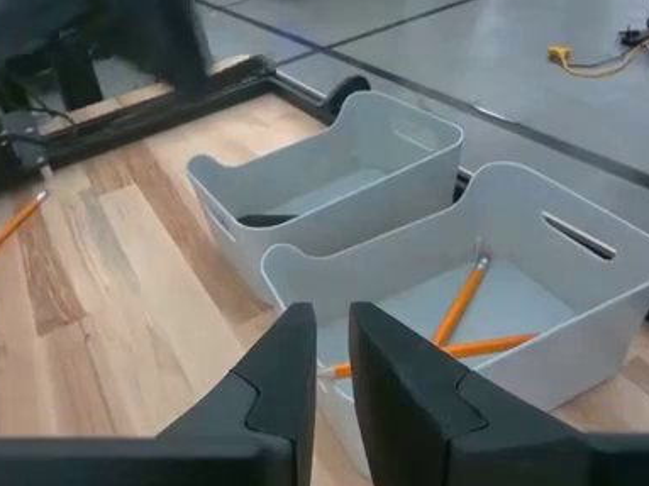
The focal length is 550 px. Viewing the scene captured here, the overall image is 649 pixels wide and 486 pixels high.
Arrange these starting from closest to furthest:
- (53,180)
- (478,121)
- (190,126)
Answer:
(53,180)
(190,126)
(478,121)

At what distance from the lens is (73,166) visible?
63.8cm

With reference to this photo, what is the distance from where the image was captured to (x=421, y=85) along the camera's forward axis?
2855 millimetres

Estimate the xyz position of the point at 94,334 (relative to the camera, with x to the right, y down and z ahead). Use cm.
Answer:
(-17.8, 7.1, 41.1)

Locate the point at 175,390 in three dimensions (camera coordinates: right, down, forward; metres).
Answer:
(-0.101, 0.099, 0.364)

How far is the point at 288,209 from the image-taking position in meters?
0.516

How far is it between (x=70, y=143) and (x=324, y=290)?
0.458 metres

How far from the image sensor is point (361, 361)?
0.309 ft

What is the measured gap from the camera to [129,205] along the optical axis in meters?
0.554

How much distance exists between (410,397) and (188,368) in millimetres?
331

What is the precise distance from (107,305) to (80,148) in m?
0.298

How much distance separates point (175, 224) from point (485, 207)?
284mm

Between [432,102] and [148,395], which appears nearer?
[148,395]

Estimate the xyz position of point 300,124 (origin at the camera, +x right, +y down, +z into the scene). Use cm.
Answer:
(-3.0, -14.3, 66.0)

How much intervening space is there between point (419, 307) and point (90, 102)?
88.5 centimetres

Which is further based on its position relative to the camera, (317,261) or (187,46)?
(317,261)

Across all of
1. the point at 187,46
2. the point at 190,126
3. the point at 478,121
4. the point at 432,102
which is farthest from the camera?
the point at 432,102

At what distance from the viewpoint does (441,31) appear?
3.455 m

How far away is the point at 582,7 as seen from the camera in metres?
3.450

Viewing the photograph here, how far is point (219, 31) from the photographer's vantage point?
398.8 centimetres

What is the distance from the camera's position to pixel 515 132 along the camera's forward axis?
2.366 m

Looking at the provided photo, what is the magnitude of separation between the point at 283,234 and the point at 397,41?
3307mm

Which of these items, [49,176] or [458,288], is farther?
[49,176]
